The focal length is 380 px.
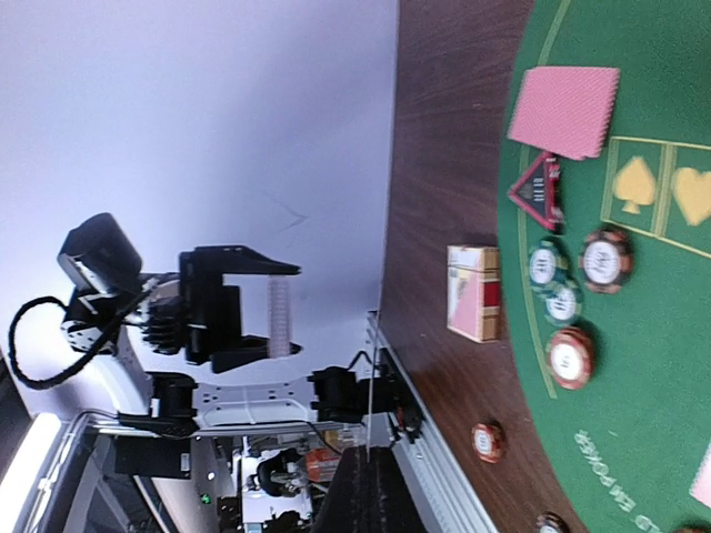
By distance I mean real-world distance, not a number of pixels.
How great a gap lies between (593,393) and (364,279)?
58.0 centimetres

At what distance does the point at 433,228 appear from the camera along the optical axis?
0.477m

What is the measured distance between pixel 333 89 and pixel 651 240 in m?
0.577

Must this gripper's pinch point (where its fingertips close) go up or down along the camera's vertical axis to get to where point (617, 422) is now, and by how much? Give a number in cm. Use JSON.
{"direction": "down", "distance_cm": 5.0}

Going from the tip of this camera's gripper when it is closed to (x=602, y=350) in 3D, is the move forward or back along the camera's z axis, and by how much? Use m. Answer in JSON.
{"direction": "forward", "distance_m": 0.119}

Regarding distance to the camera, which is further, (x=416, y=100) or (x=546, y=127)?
(x=416, y=100)

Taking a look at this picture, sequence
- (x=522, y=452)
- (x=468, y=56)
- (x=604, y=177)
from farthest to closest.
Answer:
(x=468, y=56)
(x=522, y=452)
(x=604, y=177)

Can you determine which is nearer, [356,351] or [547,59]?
[547,59]

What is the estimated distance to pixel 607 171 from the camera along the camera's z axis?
0.663 feet

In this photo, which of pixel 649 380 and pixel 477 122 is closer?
pixel 649 380

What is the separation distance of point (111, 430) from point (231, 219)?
0.617 metres

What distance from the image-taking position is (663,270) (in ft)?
0.540

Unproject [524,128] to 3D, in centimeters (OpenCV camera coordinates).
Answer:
(13.1, -10.8, 26.8)

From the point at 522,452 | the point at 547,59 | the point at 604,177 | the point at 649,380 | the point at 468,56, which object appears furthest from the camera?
the point at 468,56

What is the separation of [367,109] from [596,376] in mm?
577

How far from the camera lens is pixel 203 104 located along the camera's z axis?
581 mm

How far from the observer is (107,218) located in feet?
0.941

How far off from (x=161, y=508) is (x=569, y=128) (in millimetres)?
5317

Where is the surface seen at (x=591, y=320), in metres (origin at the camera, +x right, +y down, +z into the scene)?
(0.157, 0.038, 0.223)

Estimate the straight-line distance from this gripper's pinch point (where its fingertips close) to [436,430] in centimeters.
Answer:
44.2

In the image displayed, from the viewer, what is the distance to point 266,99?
23.72 inches

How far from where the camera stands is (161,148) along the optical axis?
23.25 inches

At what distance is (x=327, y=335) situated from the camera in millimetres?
804

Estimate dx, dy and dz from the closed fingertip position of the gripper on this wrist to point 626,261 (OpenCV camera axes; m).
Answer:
(0.154, -0.056, 0.092)

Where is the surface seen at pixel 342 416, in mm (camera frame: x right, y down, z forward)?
(-28, 238, 555)

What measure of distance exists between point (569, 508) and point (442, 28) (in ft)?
1.725

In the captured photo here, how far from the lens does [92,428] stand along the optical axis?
0.701 metres
